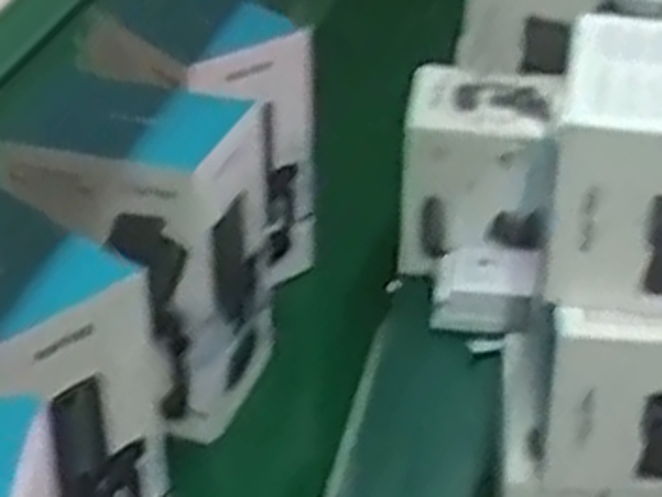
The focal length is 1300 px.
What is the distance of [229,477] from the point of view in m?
1.04

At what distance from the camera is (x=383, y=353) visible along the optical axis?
110.4 cm

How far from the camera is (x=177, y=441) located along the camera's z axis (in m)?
1.00

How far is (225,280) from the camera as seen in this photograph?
948 mm

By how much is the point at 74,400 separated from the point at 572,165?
32.1 cm

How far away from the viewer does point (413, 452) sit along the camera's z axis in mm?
955

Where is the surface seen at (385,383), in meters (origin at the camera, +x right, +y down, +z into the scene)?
(0.045, 0.110, 1.066)

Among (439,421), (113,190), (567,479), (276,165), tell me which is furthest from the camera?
(276,165)

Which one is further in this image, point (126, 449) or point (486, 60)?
point (486, 60)

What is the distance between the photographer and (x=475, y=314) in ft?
3.57

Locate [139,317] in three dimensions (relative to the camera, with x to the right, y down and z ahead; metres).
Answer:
(-0.112, 0.041, 0.782)

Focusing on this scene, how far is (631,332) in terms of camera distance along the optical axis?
703 mm

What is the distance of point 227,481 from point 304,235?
0.23 metres

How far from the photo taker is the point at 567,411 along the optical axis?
739 millimetres

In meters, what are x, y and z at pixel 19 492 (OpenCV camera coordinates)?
(-0.145, 0.114, 0.626)

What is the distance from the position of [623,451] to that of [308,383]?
1.361ft

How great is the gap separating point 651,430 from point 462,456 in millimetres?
221

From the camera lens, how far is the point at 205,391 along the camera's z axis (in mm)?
981

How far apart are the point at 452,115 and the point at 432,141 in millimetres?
28

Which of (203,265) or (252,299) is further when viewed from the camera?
(252,299)

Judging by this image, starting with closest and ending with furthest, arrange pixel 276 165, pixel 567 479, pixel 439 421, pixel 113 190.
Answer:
pixel 567 479 → pixel 113 190 → pixel 439 421 → pixel 276 165

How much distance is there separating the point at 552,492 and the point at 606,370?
0.10m

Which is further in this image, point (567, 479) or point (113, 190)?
point (113, 190)
